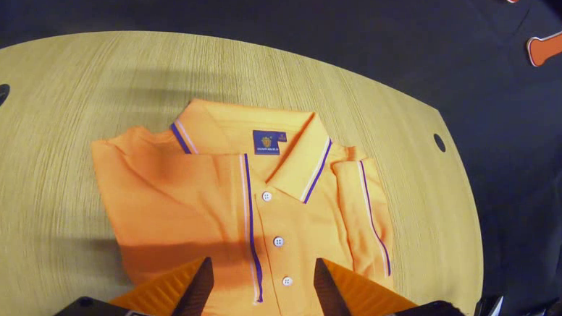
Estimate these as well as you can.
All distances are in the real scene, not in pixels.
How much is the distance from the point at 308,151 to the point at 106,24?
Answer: They're about 37.0 cm apart.
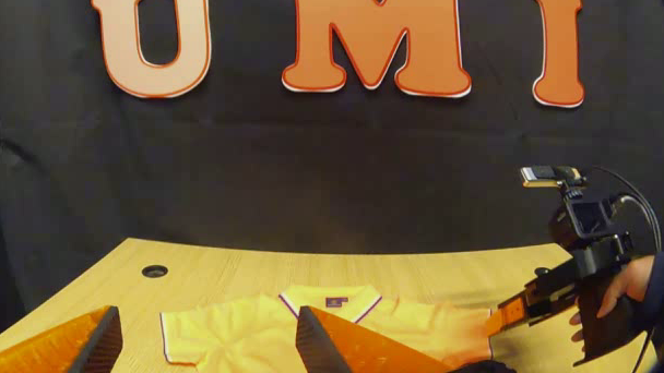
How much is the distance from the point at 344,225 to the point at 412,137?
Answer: They're about 26.0 cm apart.
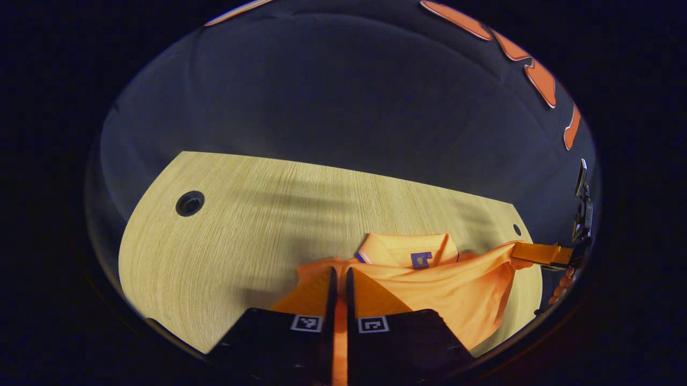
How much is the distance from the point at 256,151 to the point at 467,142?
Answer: They're about 41.3 cm apart.
